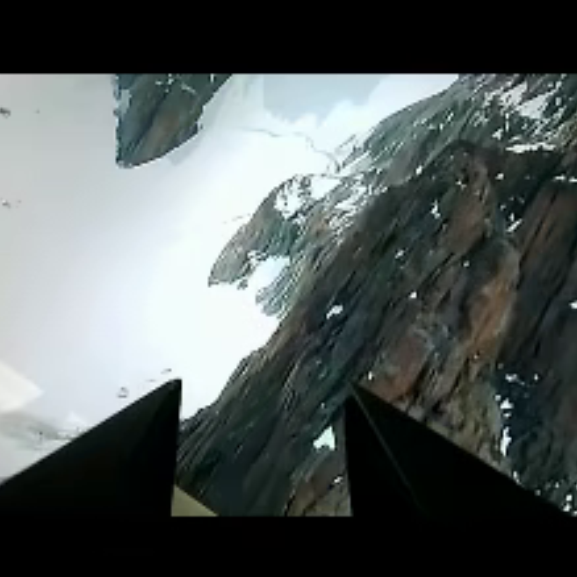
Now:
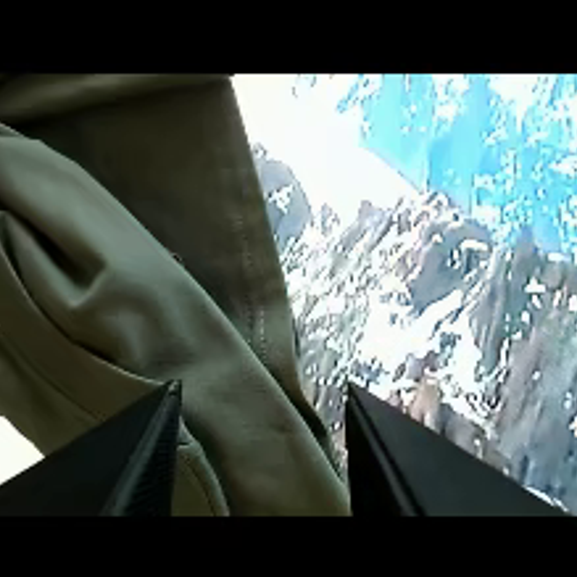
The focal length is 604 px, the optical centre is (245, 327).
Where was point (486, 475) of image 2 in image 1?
on the gripper
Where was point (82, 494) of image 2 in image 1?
on the gripper
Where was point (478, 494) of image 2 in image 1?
on the gripper
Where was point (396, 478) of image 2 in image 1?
on the gripper
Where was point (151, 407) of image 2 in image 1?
on the gripper
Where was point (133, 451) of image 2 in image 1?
on the gripper
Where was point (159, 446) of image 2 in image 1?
on the gripper
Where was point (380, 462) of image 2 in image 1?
on the gripper
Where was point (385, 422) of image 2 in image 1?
on the gripper
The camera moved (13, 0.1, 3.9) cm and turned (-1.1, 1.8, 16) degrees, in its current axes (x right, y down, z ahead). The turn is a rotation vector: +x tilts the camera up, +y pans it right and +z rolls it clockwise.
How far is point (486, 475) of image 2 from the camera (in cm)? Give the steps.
Match in image 1: it moves with the camera, so can't triangulate
Estimated depth ~ 11.1 cm
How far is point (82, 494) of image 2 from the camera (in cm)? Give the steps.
Match in image 1: it moves with the camera, so can't triangulate
Estimated depth ~ 10.2 cm
